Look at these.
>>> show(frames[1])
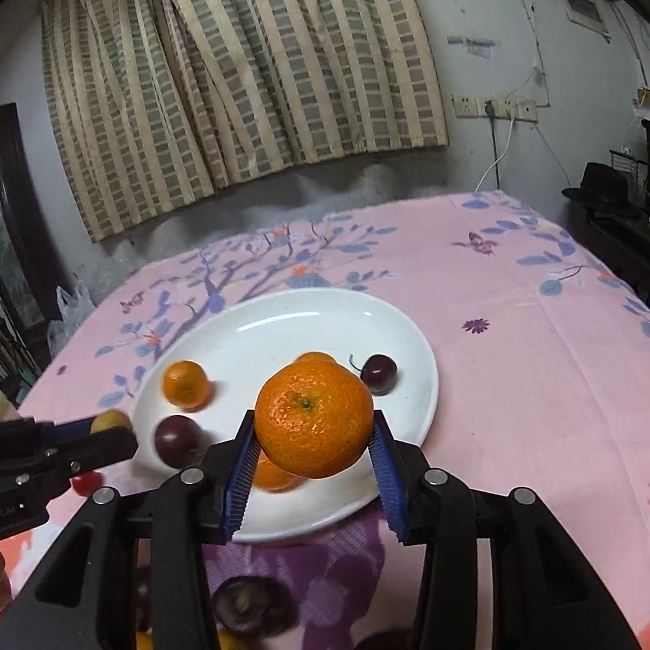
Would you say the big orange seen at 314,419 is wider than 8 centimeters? No
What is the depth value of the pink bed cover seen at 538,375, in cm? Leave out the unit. 19.5
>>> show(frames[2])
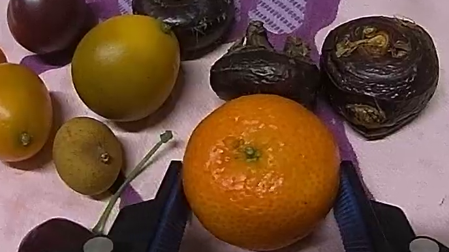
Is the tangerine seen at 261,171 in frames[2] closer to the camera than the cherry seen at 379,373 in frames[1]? Yes
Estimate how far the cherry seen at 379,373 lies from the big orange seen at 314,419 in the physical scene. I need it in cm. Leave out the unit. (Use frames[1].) 12.8
